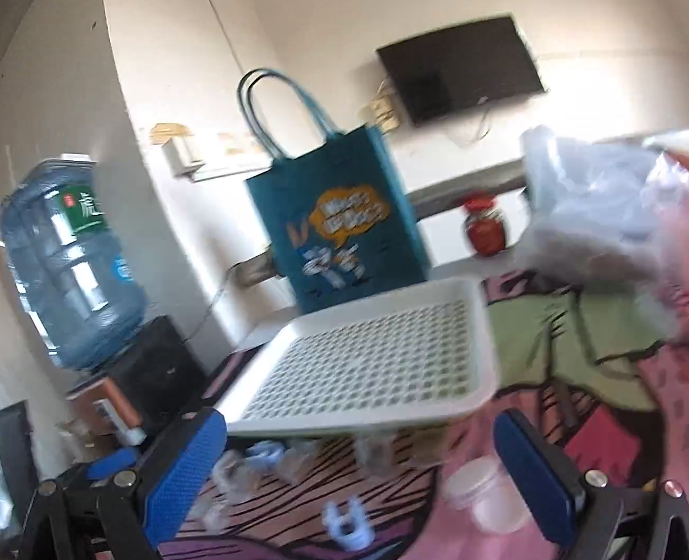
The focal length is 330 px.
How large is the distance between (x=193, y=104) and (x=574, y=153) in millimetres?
888

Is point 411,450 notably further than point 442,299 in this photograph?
No

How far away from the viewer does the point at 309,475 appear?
0.803 ft

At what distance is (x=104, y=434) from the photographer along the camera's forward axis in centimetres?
46.7

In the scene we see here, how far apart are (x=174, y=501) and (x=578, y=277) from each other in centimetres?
41.7

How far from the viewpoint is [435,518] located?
162mm

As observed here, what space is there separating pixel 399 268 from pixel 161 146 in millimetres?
584

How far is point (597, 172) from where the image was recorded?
270 millimetres

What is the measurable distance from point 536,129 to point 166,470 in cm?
43.1

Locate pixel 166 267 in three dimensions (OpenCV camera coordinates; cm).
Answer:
(-38.5, -3.5, 62.9)

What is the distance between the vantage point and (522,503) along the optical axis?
14.2cm

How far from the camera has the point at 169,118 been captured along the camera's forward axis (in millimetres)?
640

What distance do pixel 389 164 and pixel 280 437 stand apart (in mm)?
449

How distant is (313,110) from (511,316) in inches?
17.35

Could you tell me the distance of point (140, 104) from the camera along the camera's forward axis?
552mm

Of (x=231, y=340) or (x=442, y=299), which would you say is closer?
(x=442, y=299)

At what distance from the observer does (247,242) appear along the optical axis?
0.824 m

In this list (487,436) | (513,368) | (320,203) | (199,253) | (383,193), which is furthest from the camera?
(199,253)

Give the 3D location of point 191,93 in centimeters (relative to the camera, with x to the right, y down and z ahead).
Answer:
(-43.6, -54.1, 73.6)

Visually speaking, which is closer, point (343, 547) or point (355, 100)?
point (343, 547)

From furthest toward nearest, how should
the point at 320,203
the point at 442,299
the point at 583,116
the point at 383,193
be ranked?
the point at 583,116, the point at 320,203, the point at 383,193, the point at 442,299

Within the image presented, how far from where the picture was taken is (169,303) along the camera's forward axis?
663 millimetres

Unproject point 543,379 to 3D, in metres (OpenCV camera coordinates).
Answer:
(0.171, 0.082, 0.230)
